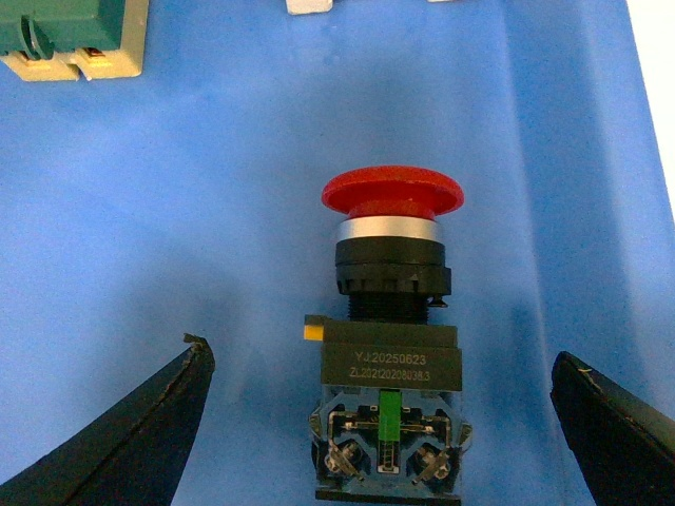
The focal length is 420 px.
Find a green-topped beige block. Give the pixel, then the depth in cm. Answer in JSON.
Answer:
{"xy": [70, 36], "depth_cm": 13.0}

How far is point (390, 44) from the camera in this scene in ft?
0.504

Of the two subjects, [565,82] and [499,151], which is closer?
[565,82]

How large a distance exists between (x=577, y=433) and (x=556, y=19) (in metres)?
0.116

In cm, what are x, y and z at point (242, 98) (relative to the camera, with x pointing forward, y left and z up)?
(15.1, 3.4, 5.8)

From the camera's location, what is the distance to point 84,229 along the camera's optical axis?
0.463ft

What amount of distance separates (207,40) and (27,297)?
4.35 inches

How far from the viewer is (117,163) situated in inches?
5.76

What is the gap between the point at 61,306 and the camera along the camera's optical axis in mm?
135

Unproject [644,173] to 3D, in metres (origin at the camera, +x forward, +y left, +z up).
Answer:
(0.104, -0.077, 0.021)

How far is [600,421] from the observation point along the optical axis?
8.3 centimetres

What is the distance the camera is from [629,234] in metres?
0.101

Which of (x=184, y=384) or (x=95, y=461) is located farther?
(x=184, y=384)

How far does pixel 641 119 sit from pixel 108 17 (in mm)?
157

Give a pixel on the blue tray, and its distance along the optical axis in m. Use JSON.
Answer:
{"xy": [212, 212], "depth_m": 0.141}

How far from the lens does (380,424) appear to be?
0.093m

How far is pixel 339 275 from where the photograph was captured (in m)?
0.104

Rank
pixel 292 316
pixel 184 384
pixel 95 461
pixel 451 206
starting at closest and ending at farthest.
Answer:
1. pixel 95 461
2. pixel 184 384
3. pixel 451 206
4. pixel 292 316

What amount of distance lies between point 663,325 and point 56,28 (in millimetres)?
185
